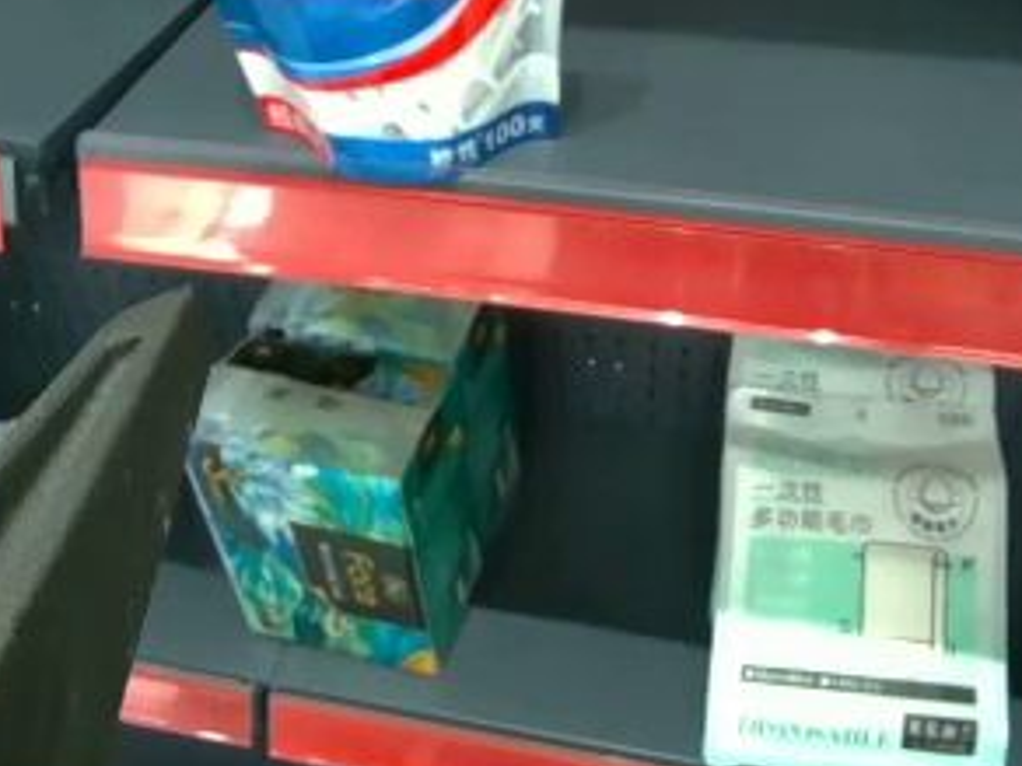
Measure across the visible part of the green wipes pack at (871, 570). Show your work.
Actual size ~ 16.1 cm
Endpoints: (720, 560), (1003, 579)
Size in pixels = sqrt((1003 - 720)**2 + (579 - 560)**2) = 284 px
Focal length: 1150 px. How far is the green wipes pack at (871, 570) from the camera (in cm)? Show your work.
Distance from the camera = focal length * actual size / size in pixels = 1150 * 16.1 / 284 = 65.2 cm
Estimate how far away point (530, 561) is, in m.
0.75
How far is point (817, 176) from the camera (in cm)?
41.8
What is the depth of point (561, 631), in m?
0.71
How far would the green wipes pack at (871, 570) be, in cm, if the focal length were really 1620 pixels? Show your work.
Distance from the camera = focal length * actual size / size in pixels = 1620 * 16.1 / 284 = 91.8 cm
